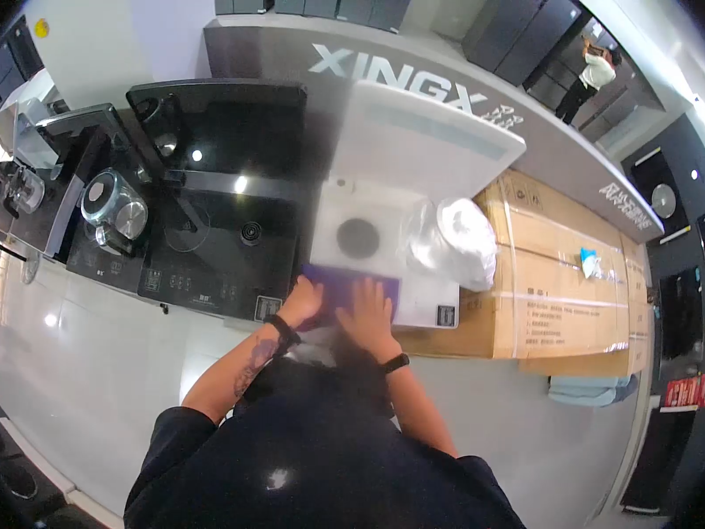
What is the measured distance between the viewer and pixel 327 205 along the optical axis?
2.037 feet

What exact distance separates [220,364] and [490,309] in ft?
2.10

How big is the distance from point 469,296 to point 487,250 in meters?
0.32

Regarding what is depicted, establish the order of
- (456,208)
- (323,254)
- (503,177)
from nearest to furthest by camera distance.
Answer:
1. (456,208)
2. (323,254)
3. (503,177)

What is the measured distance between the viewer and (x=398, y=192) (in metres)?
0.64

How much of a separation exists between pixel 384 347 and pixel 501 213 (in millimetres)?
536

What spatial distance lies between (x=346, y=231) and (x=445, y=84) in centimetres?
46.4

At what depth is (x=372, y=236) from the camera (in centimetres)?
64.5

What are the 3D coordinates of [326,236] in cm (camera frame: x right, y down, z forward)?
(-6.1, -6.4, 62.3)

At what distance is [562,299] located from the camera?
0.67 metres

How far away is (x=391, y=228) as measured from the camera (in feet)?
2.14

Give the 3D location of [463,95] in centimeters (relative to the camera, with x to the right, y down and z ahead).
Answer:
(29.5, -44.2, 56.7)

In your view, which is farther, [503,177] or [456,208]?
[503,177]

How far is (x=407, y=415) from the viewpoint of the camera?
43.7cm

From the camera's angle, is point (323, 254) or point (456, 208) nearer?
point (456, 208)

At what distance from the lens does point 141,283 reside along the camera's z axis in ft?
1.67

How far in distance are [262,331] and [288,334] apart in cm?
5.2

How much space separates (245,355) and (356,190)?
1.427 ft

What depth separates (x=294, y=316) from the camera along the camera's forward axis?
0.49 m

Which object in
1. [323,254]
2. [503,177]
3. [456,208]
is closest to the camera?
[456,208]

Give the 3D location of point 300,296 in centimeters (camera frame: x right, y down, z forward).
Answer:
(-10.4, 6.5, 53.7)

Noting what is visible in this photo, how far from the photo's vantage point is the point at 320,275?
0.60 m
